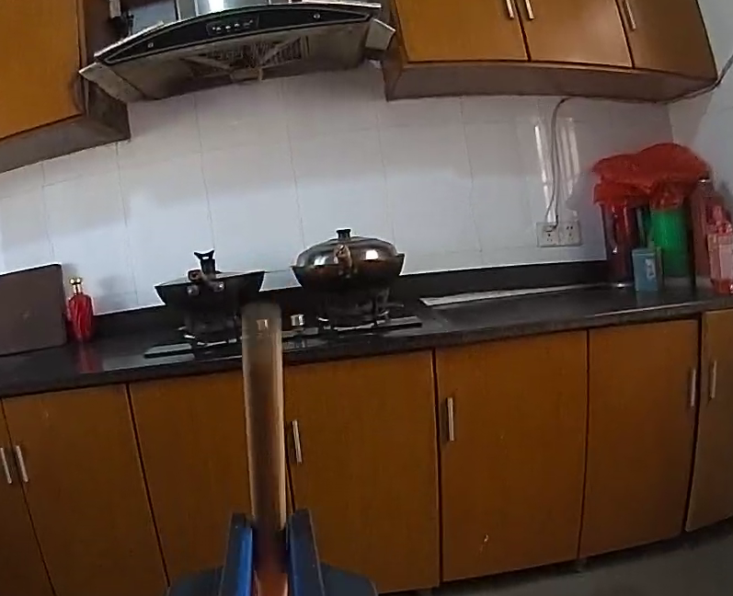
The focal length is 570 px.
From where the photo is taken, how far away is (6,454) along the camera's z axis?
4.222 feet

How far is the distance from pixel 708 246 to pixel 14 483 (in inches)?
86.68

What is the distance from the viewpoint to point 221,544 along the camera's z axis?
1361 mm

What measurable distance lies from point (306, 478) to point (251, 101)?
4.110ft

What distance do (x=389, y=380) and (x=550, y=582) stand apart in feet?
2.64

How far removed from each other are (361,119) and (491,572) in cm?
148.3

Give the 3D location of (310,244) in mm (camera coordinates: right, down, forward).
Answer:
(-184, -181, 1895)

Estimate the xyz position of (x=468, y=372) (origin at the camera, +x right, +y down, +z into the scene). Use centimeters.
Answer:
(25.3, 17.6, 137.9)

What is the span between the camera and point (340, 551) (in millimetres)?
1392

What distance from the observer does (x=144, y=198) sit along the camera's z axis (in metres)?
1.84

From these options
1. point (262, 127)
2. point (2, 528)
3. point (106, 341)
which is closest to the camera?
point (2, 528)

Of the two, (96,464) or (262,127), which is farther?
(262,127)

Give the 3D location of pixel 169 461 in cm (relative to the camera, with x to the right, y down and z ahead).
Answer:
(-49.3, 40.8, 133.1)

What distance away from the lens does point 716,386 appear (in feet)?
4.71

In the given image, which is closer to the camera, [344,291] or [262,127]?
[344,291]

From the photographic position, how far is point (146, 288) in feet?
6.09

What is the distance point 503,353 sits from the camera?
54.46 inches

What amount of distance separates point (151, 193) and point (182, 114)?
0.30 meters

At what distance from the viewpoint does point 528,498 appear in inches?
56.10

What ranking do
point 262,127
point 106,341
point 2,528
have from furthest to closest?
point 262,127 > point 106,341 > point 2,528

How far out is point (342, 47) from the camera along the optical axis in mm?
1654

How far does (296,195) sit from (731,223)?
143.7 centimetres
